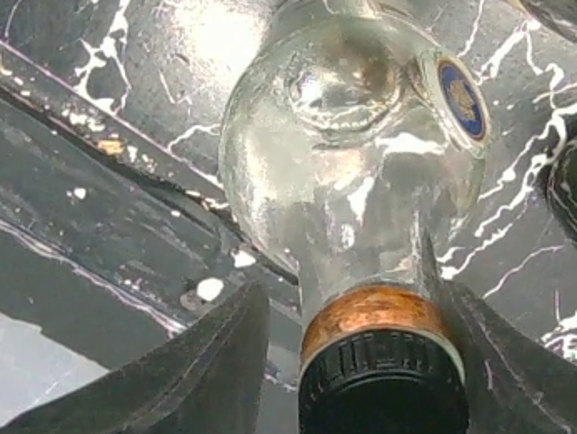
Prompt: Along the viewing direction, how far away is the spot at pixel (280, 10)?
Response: 315 mm

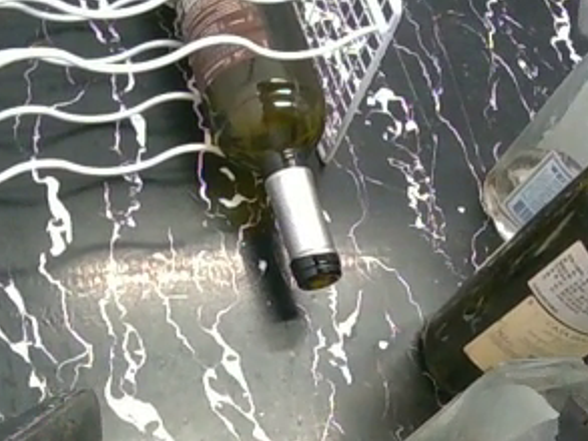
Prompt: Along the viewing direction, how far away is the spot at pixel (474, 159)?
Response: 586 mm

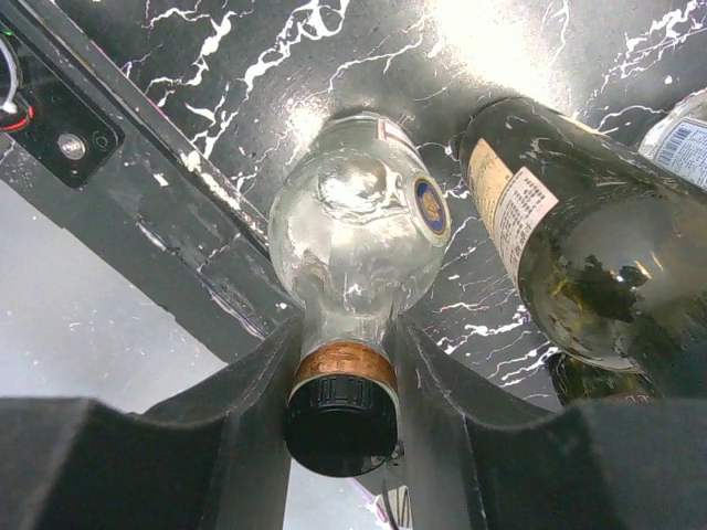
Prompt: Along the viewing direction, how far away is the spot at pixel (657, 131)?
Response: 295 mm

